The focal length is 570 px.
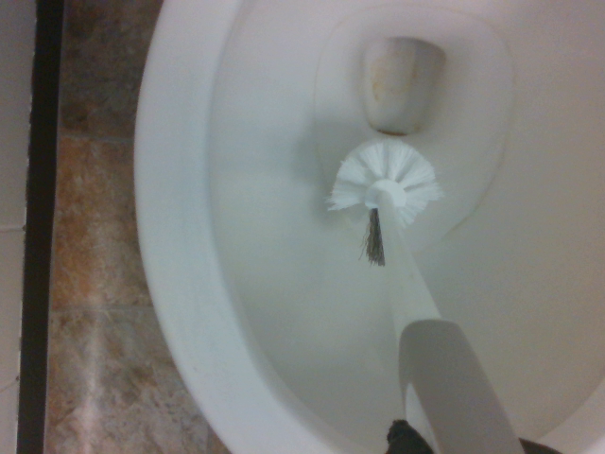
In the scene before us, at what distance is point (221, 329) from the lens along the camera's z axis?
0.30m

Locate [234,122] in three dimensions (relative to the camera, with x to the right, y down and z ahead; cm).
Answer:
(-4.6, -6.5, 38.0)

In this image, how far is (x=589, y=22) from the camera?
390 mm

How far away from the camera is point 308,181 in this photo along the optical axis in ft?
1.51

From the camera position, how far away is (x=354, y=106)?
1.706ft

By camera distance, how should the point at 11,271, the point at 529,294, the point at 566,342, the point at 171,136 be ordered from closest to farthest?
1. the point at 171,136
2. the point at 566,342
3. the point at 529,294
4. the point at 11,271

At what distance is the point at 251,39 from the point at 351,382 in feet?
0.79

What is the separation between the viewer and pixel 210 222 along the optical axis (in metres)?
0.31

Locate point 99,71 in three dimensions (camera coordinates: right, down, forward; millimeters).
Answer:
(-236, -172, 667)

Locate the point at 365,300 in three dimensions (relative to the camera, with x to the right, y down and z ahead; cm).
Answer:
(4.8, 6.3, 45.0)

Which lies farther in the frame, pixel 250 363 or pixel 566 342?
pixel 566 342

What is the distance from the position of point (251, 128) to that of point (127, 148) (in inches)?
12.62

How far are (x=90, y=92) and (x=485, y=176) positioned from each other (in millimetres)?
453

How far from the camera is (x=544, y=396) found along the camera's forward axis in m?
0.36

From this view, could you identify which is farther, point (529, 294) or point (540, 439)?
point (529, 294)

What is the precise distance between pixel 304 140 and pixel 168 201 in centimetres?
18.1

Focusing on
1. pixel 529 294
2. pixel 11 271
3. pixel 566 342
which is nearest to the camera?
pixel 566 342

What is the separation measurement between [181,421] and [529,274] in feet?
1.48

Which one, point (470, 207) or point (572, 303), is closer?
point (572, 303)

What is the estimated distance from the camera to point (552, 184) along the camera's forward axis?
433 mm

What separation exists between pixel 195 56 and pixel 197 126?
1.44 inches

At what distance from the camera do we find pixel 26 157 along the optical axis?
1.937ft

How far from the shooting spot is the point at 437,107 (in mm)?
549
